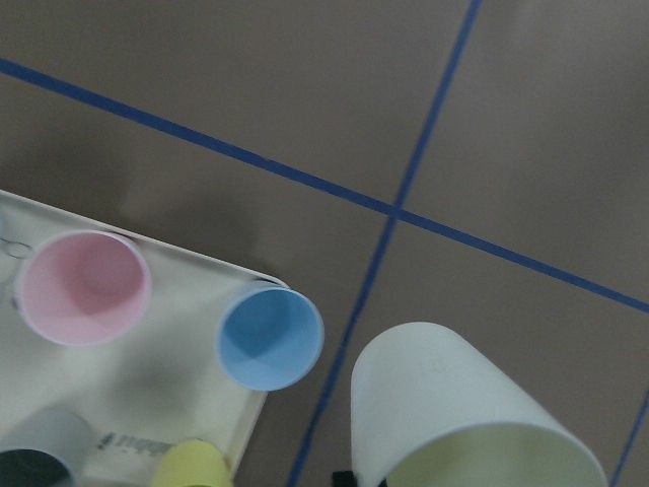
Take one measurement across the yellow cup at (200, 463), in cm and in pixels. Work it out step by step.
True size ≈ 5.3 cm
Opposite edges: (159, 463), (225, 463)
Apparent size = 225 − 159 = 66 px
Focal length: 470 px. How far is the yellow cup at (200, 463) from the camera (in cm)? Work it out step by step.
Depth = focal length × true size ÷ apparent size = 470 × 5.3 ÷ 66 = 37.7 cm
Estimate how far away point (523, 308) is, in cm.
50.1
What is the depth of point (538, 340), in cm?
51.3
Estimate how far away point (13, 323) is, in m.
0.360
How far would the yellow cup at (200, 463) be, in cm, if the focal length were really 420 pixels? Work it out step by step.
Depth = focal length × true size ÷ apparent size = 420 × 5.3 ÷ 66 = 33.7 cm
